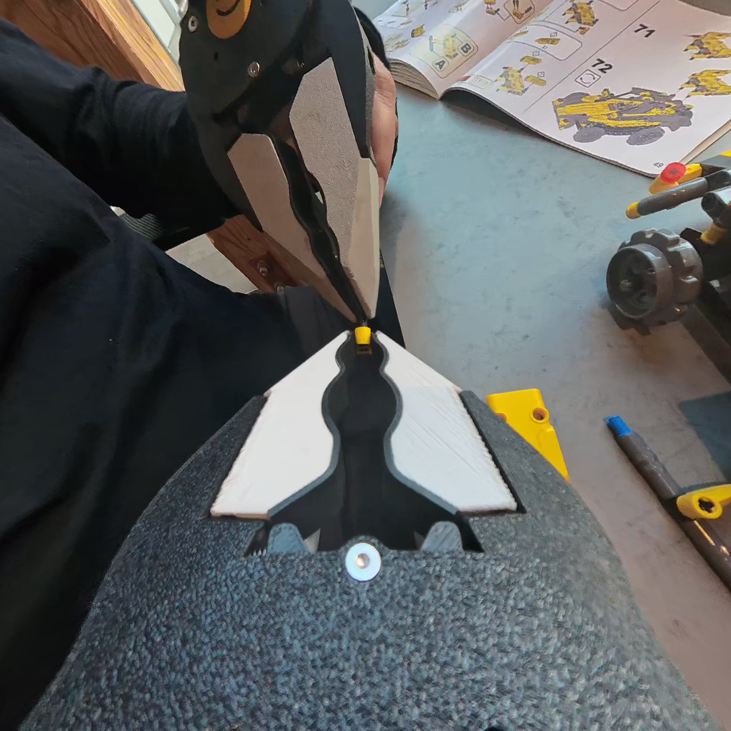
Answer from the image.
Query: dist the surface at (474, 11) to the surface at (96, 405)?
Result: Approx. 0.400 m
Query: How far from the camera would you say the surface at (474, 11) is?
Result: Approx. 0.254 m
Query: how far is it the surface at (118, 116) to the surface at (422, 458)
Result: Approx. 0.373 m
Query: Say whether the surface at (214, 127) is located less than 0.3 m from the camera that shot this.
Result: Yep
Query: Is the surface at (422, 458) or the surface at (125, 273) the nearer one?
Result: The surface at (422, 458)
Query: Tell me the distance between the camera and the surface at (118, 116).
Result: Approx. 0.260 m
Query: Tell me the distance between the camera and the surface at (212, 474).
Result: Approx. 0.071 m
